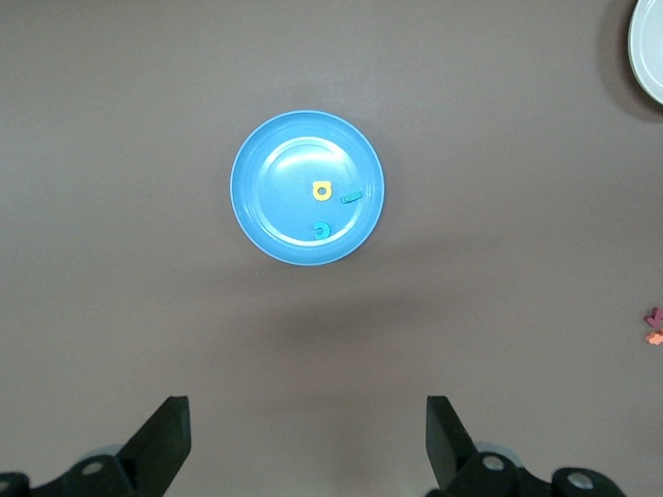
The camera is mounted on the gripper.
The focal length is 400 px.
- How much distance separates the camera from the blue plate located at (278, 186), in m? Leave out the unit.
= 0.531
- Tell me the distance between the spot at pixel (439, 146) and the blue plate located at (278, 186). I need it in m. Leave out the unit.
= 0.220
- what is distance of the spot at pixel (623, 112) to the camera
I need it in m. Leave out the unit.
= 0.521
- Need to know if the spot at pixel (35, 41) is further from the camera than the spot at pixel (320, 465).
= No
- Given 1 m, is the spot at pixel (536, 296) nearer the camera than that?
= Yes
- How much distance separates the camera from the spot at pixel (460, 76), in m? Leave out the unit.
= 0.510
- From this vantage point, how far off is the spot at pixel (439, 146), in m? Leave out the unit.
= 0.528
